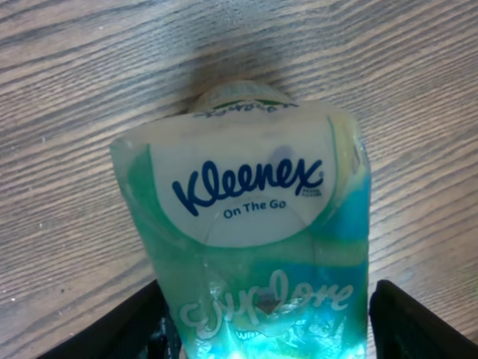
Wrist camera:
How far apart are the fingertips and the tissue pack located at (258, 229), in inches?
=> 1.4 inches
